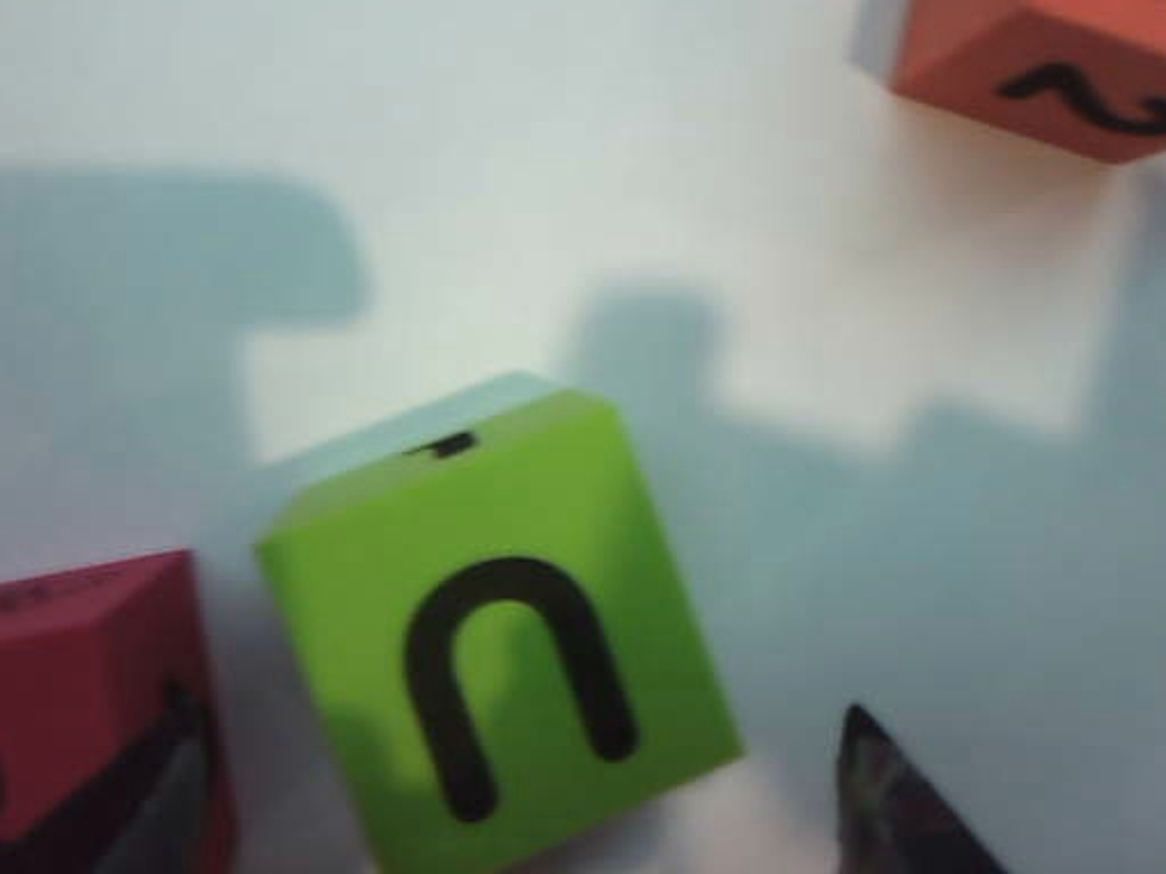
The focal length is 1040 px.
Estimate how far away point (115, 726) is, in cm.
13.1
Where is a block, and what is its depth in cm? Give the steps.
Pixel: (478, 588)
Opposite edges: (318, 707), (676, 569)
Span in pixels = √((676 − 318)² + (707 − 569)²) = 384 px
Physical span ≈ 4.9 cm
Distance = focal length × physical span / span in pixels = 1040 × 4.9 / 384 = 13.3 cm
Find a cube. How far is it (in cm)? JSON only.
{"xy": [40, 707], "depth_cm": 12.8}
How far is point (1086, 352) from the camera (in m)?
0.21
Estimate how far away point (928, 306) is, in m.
0.20
